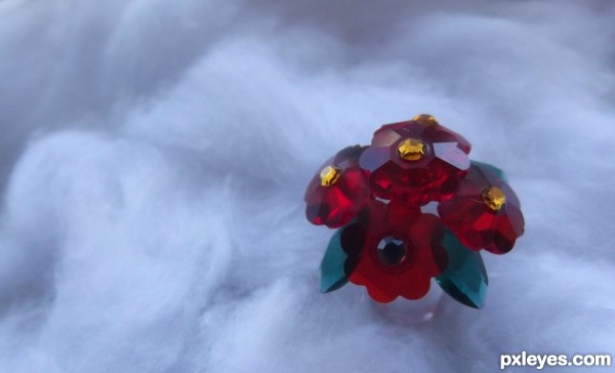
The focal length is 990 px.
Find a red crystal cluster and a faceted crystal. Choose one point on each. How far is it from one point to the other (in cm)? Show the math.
Red crystal cluster: pixel (399, 201), depth ≈ 11.4 cm
Faceted crystal: pixel (415, 162), depth ≈ 11.1 cm
Difference in the image plane ≈ 0.5 cm
Depth difference = 11.4 - 11.1 = 0.3 cm
Straight-line distance = √(difference in the image plane² + depth difference²) = √(0.5² + 0.3²) = 0.6 cm
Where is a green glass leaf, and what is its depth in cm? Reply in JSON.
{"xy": [463, 274], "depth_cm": 11.6}
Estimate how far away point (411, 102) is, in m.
0.145
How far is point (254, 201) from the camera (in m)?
0.137
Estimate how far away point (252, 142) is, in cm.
14.2
